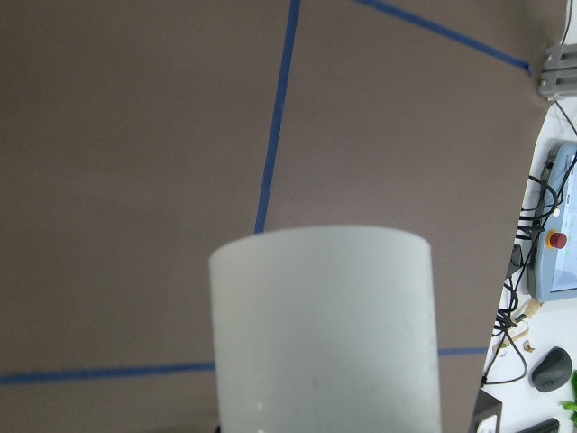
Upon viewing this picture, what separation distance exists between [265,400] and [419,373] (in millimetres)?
38

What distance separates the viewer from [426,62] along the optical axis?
1.548 ft

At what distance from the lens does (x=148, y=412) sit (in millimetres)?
393

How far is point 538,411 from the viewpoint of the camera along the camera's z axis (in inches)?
35.60

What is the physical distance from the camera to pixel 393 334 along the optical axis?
98 millimetres

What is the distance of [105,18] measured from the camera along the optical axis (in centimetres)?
32.2

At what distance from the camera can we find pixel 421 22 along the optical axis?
45.9cm

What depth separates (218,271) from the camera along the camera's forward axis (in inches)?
4.65

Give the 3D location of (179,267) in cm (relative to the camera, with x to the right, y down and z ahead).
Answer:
(-10.1, 4.8, 38.3)

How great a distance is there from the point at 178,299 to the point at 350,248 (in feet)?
1.049

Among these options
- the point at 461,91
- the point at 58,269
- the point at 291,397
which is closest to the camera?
the point at 291,397

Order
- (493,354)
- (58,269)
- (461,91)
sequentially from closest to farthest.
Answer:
(58,269), (461,91), (493,354)

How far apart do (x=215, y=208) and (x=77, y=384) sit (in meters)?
0.193

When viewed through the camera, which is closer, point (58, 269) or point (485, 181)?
point (58, 269)

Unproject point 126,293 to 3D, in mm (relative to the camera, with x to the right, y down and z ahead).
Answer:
(-142, 69, 365)

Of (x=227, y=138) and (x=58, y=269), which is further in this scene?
(x=227, y=138)

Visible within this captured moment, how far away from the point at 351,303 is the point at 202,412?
383 mm

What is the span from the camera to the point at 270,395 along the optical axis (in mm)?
97

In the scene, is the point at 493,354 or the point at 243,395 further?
the point at 493,354

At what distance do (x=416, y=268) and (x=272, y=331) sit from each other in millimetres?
41

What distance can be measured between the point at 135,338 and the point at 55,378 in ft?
0.227

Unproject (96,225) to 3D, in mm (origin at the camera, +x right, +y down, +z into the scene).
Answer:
(-160, 8, 344)

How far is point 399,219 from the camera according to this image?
0.493 metres
